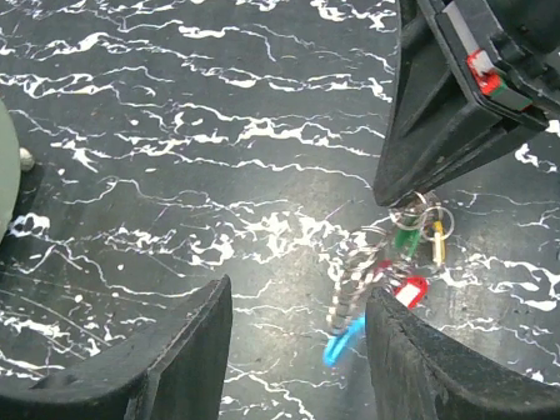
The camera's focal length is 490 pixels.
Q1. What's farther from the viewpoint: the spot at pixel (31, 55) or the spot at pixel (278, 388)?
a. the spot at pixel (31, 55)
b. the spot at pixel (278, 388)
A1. a

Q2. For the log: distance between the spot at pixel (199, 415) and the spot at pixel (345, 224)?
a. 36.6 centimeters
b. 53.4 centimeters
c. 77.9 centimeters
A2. a

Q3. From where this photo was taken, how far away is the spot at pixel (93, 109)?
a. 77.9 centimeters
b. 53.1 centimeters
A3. b

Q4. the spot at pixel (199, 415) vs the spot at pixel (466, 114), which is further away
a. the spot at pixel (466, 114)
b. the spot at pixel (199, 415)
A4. a

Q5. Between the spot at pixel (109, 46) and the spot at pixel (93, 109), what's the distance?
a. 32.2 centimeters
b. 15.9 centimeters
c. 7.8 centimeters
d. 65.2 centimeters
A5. c

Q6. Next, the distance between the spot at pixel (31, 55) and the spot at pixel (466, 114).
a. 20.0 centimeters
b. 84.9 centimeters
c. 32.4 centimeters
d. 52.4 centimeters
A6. d

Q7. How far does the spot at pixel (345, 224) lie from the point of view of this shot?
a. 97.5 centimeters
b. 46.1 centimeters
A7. b

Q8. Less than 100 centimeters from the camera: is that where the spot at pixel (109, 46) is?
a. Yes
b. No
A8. a

